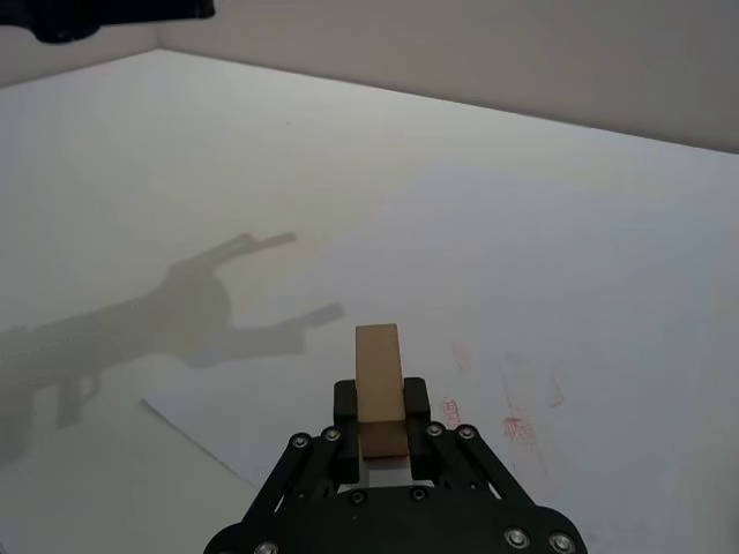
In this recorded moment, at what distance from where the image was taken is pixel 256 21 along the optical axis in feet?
1.94

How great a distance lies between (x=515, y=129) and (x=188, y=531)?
403 millimetres

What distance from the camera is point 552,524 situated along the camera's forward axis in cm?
9.9

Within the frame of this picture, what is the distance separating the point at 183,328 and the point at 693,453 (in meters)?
0.24

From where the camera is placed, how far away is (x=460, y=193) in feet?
1.12

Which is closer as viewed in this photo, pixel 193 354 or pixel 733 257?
pixel 193 354

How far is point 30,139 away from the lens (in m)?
0.46

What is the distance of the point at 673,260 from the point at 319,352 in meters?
0.22

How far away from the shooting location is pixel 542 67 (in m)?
0.42

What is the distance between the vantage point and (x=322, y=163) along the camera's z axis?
38.8 cm

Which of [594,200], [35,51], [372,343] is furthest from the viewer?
[35,51]

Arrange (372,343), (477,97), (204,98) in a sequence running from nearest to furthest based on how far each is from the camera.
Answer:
1. (372,343)
2. (477,97)
3. (204,98)

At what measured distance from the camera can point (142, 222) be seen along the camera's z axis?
1.065 ft

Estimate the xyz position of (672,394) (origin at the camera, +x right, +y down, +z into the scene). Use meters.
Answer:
(0.138, 0.053, 0.203)

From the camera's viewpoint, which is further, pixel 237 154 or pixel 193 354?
pixel 237 154

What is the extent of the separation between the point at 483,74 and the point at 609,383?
359mm

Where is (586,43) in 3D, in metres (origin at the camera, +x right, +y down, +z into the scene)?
(0.191, -0.204, 0.392)

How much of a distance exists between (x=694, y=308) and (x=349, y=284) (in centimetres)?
18.9

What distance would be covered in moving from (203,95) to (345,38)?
18.3 cm

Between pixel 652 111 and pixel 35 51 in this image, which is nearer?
pixel 652 111

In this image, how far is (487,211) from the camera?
1.055 ft

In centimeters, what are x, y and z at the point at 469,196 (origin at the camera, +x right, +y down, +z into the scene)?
(7.6, -6.0, 33.8)

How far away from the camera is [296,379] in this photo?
215mm
